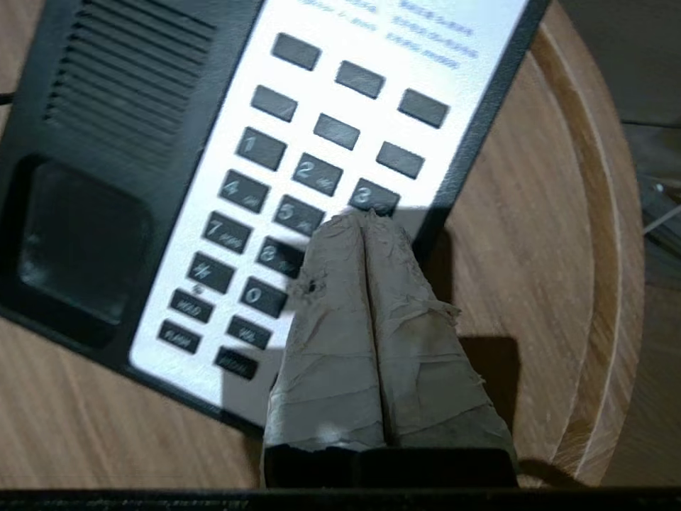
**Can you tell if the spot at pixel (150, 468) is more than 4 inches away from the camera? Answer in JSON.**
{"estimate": true}

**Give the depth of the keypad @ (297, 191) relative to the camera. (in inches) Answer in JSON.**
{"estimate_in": 5.9}

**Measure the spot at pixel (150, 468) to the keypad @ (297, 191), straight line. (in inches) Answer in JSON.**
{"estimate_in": 5.5}

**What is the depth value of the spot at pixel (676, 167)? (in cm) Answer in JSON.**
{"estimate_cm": 61.1}

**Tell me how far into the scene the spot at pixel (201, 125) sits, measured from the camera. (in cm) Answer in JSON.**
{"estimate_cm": 14.8}

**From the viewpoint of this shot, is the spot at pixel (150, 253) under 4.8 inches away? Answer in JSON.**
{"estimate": false}

